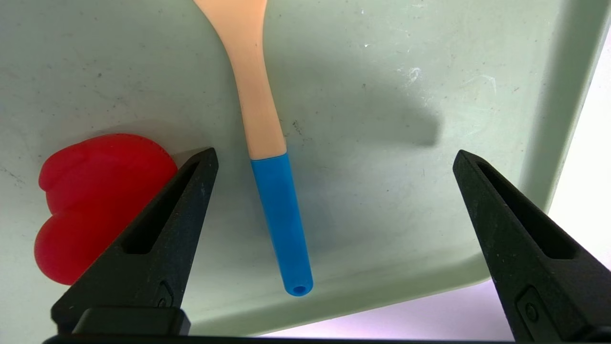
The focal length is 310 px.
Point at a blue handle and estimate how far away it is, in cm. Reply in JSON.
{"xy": [270, 168], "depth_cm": 11.4}
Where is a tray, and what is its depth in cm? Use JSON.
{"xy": [410, 80], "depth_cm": 11.7}
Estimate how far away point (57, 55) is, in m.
0.098
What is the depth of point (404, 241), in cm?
16.6
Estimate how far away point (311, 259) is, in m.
0.165
